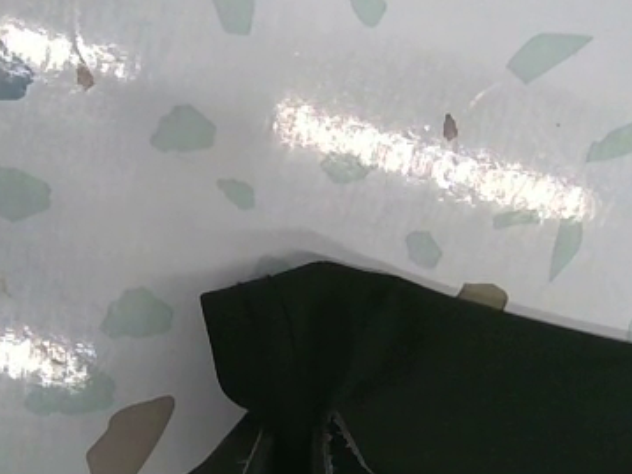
Prompt: Calculate the distance from the point at (453,185) to the point at (50,439). (Unit: inches) Roughly is fine.
Response: 4 in

Prompt: Say whether the black cloth at pixel (551,429) is located less than 4 in from the camera that shot this. Return a boolean.
Response: false

Prompt: Need depth of the point at (453,185) from the camera. (Unit: inches) Roughly is fine.
Response: 6 in

Prompt: Is the point at (518,282) further away from the camera than the point at (13,161)? Return a boolean.
Response: true

Prompt: Looking at this photo, what's the depth of the point at (594,432)? (Unit: inches) Roughly is fine.
Response: 6 in

Prompt: Compute the depth of the point at (50,439) in camera coordinates. (Unit: inches) Roughly is fine.
Response: 6 in

Prompt: What's the depth to the point at (138,80)? (Unit: inches) Roughly is fine.
Response: 5 in

